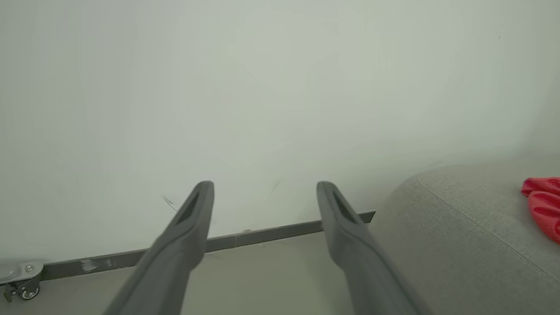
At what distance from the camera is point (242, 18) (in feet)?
1.618

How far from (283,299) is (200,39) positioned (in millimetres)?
600

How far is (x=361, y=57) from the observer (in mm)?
613

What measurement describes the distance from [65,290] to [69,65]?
497 mm

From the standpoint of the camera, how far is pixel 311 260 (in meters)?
0.730

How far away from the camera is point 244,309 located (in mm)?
572

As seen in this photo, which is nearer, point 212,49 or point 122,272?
point 212,49

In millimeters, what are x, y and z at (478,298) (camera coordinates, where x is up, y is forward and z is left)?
(-203, 360, -287)

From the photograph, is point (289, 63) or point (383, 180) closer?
point (289, 63)

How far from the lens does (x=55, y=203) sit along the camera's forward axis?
50.7cm

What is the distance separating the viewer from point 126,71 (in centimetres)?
46.2

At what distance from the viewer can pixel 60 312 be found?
1.641 feet

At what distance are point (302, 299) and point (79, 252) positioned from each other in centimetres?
54.4

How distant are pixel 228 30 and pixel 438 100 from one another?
615mm

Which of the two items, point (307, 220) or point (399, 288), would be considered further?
point (307, 220)

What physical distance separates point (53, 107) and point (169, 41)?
23.8 cm

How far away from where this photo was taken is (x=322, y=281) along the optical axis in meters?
0.670

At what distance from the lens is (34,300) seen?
511 millimetres

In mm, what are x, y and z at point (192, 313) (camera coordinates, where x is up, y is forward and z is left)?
(-348, 549, 195)

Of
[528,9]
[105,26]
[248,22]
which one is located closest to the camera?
[105,26]

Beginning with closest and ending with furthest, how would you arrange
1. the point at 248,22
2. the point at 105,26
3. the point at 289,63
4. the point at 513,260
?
the point at 513,260
the point at 105,26
the point at 248,22
the point at 289,63

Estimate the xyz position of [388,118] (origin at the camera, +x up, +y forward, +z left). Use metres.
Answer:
(0.107, 0.725, -0.296)

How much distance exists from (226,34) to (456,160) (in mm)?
870
